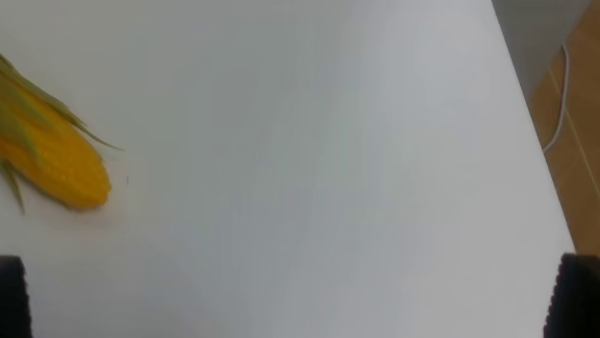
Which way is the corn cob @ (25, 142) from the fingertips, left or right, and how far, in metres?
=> 0.155 metres left to line up with the corn cob @ (25, 142).
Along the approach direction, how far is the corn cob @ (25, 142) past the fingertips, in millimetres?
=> About 254 millimetres, forward only.
